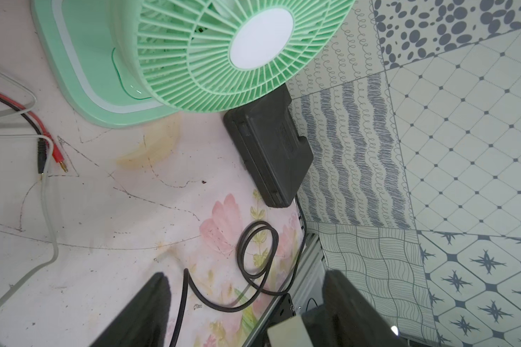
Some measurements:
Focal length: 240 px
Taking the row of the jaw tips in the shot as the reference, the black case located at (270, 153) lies above it.
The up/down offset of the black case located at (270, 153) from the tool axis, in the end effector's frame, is 13.9 centimeters down.
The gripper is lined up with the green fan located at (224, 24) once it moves 1.6 centimeters left and 8.6 centimeters up.
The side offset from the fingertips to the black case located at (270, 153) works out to 4.8 centimeters right.
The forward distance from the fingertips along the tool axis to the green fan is 12.9 centimeters.
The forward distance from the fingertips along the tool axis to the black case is 37.3 centimeters.
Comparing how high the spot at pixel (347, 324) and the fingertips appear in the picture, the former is lower.
